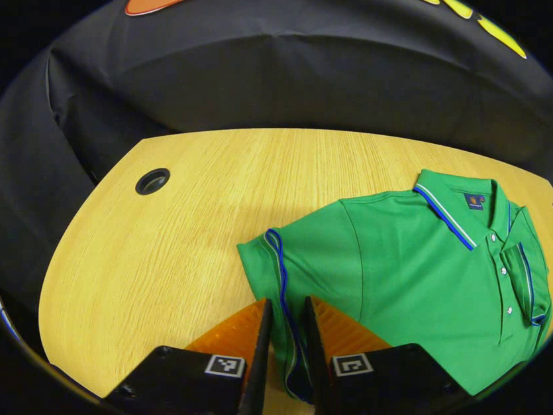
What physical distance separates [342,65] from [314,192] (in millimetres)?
206

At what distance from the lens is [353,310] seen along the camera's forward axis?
123mm

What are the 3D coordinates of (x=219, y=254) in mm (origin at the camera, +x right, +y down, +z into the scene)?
(-47, 43, 165)

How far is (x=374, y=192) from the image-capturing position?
204 millimetres

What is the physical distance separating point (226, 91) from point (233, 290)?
29.7 centimetres

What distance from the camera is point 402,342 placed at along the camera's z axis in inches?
3.78

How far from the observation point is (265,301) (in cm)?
13.0

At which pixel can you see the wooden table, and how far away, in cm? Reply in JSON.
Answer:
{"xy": [187, 193], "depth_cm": 22.0}

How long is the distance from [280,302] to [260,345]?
0.176 ft

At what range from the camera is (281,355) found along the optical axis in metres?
0.107

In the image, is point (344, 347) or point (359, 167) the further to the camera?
point (359, 167)

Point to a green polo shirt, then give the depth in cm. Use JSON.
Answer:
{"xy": [418, 284], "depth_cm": 12.5}

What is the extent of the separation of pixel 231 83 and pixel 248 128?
9.1cm

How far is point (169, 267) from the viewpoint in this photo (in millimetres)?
157

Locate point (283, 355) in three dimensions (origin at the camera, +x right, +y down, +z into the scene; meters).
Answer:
(0.003, 0.109, 0.107)

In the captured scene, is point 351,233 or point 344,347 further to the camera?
point 351,233

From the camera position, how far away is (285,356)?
10.6 centimetres

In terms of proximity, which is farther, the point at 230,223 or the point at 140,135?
the point at 140,135

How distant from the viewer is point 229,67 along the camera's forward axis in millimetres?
234
